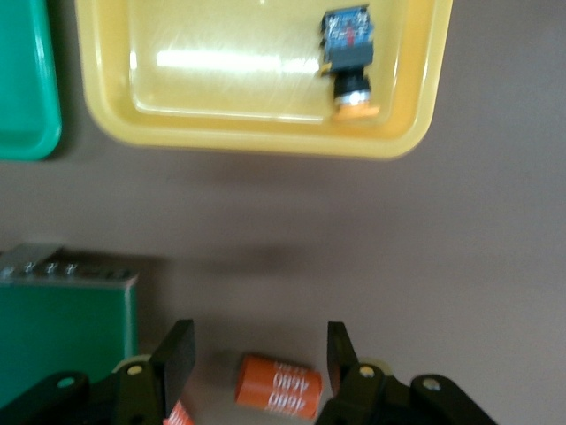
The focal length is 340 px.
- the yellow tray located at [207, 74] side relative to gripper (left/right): left
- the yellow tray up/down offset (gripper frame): 15.8 cm up
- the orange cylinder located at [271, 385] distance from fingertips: 19.0 cm
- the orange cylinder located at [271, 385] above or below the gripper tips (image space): below
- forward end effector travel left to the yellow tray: 13.1 cm
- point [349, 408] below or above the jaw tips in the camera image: below
